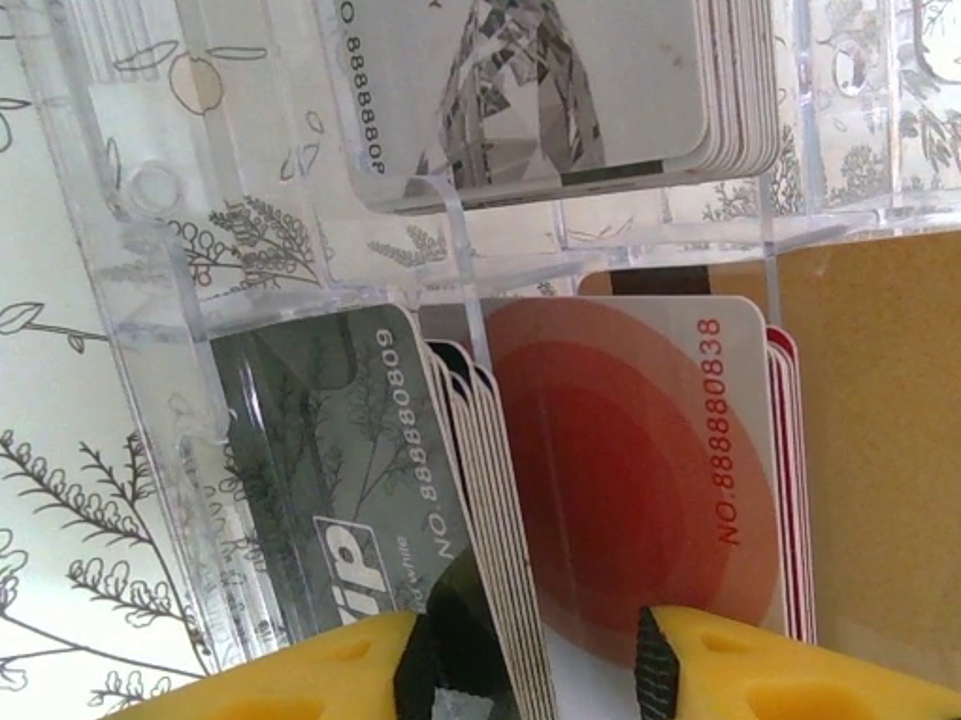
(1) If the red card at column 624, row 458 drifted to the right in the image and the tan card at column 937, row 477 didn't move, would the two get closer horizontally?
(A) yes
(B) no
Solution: A
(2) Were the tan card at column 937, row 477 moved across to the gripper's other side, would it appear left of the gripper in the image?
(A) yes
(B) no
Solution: A
